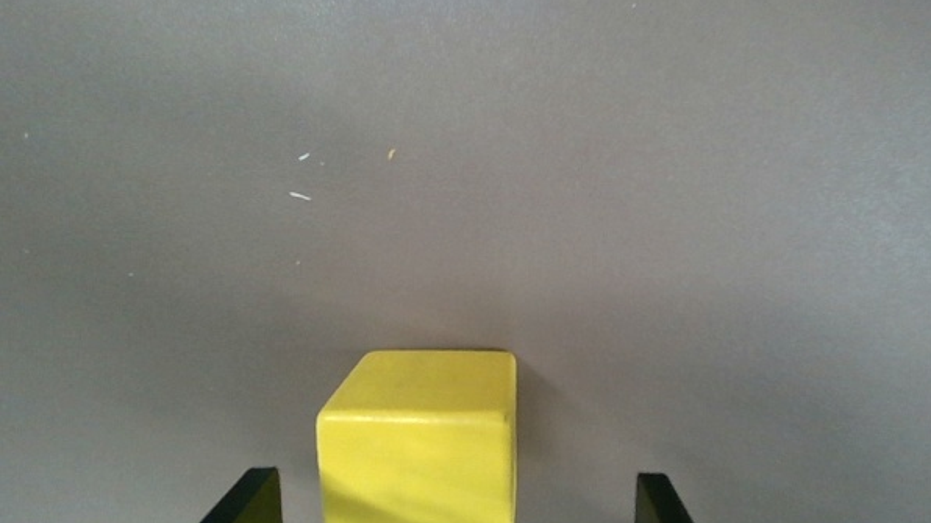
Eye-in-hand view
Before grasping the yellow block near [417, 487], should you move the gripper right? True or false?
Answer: false
